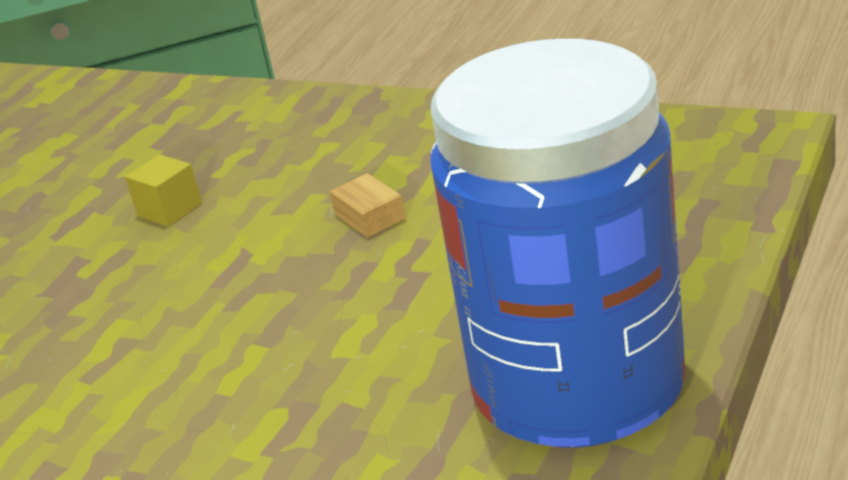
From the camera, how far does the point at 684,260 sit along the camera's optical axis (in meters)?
0.519

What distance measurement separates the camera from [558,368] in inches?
16.32

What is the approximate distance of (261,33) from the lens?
6.415ft

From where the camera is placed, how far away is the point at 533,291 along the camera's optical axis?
1.311ft

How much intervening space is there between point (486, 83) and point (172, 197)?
23.6 cm

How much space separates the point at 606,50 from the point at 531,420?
0.121 meters

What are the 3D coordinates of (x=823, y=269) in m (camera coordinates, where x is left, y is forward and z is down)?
(-0.594, 1.967, 0.044)

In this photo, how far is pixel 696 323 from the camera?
0.485m

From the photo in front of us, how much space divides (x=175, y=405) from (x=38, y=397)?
0.193ft

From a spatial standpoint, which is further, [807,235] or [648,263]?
[807,235]

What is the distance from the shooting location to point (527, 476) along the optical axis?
0.432 metres

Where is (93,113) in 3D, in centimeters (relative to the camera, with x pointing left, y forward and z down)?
(18.0, 71.9, -6.9)

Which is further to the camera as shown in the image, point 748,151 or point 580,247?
point 748,151

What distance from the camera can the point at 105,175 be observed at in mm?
656

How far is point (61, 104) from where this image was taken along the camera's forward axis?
2.413 ft

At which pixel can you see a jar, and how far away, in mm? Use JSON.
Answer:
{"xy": [561, 239], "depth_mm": 388}

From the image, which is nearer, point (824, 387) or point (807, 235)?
point (807, 235)

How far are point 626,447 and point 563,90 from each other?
0.122m
